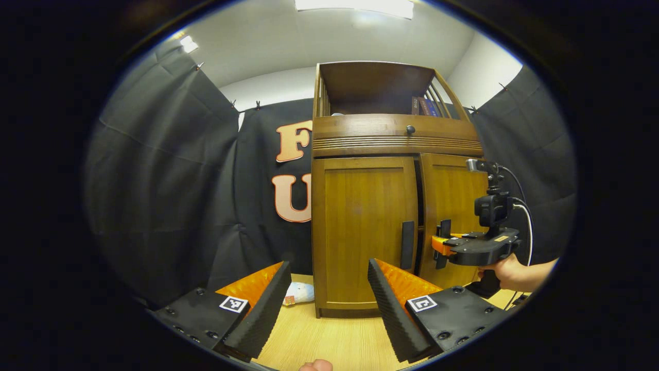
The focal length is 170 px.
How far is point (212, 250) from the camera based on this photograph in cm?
67.2

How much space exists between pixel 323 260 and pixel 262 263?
787 millimetres

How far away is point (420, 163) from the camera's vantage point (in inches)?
15.29

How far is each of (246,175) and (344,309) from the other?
3.247ft

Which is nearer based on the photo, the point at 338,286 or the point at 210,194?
the point at 338,286

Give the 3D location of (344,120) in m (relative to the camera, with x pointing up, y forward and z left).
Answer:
(0.231, 0.450, -0.048)

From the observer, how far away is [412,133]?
40.8 centimetres

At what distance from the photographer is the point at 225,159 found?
0.867m

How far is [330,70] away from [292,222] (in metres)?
0.977

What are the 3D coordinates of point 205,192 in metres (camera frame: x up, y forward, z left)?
(-0.022, 0.693, 0.647)

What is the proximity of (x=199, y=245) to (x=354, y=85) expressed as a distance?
1254 millimetres

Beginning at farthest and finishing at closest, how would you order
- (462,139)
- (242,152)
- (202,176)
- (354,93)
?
1. (242,152)
2. (354,93)
3. (202,176)
4. (462,139)

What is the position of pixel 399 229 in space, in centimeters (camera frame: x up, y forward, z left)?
(-11.6, 37.5, -17.9)

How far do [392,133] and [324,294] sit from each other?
1.822ft

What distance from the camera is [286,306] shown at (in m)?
0.462

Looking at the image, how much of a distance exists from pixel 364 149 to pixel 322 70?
0.585 metres

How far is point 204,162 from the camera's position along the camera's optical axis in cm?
68.1

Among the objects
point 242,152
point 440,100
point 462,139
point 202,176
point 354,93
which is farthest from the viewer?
point 242,152

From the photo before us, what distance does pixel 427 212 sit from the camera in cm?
35.2

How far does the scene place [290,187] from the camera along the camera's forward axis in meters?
0.961

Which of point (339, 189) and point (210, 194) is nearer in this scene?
point (339, 189)

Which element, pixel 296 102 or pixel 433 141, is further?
pixel 296 102

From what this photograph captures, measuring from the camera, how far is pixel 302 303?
0.487 m
